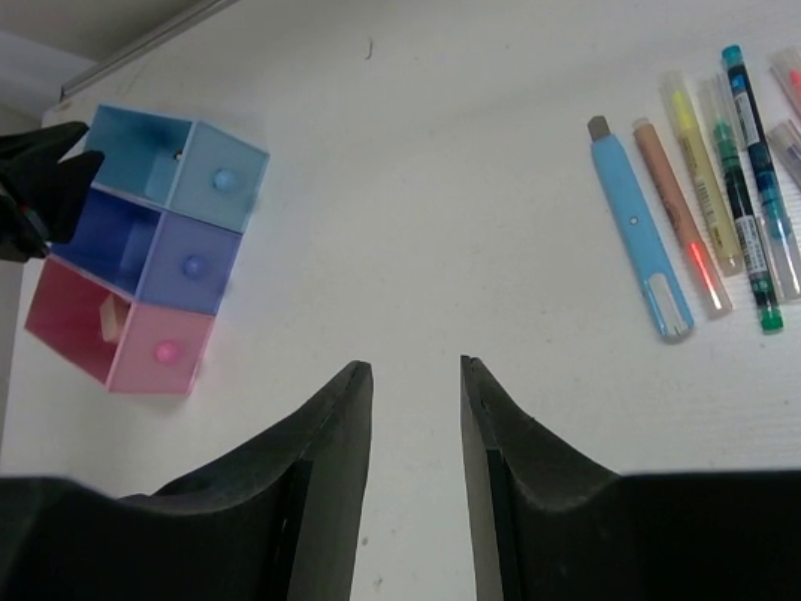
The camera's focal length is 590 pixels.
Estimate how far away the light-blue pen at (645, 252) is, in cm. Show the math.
Actual span ≈ 14.3 cm
Edges: (591, 119), (681, 340)
Span in the image = √((681 - 591)² + (340 - 119)²) = 239 px
Distance from the camera = focal length × actual span / span in the image = 590 × 14.3 / 239 = 35.3 cm
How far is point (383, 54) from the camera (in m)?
0.46
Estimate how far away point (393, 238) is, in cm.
42.5
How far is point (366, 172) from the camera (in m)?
0.45
